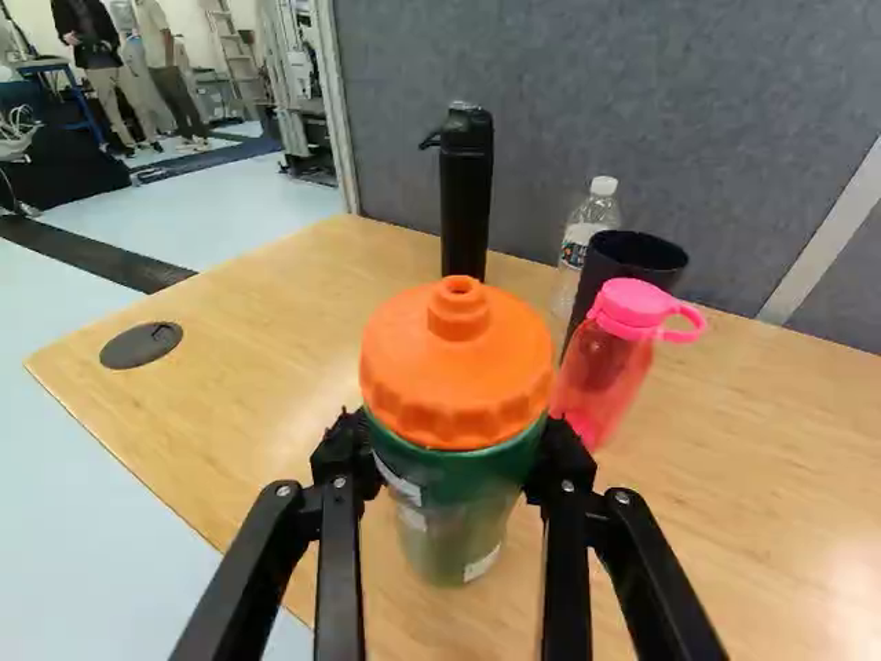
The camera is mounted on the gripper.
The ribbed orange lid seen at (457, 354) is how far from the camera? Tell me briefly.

Somewhere near 3.8 in.

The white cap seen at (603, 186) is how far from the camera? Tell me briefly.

Somewhere near 14.9 in.

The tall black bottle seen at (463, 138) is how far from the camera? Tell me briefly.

Somewhere near 15.6 in.

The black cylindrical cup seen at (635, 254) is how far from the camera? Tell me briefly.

Somewhere near 13.4 in.

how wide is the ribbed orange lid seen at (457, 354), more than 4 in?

no

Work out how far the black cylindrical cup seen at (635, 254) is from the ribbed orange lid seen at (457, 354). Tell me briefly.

Close to 12.7 in.

